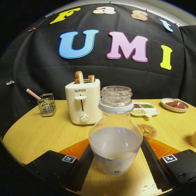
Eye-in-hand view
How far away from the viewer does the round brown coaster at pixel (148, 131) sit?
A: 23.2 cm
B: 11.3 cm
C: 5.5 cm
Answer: A
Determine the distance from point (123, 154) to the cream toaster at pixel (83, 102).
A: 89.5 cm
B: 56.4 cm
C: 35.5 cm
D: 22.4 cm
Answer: D
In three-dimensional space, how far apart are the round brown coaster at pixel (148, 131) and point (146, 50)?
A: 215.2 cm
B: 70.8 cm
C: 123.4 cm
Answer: B
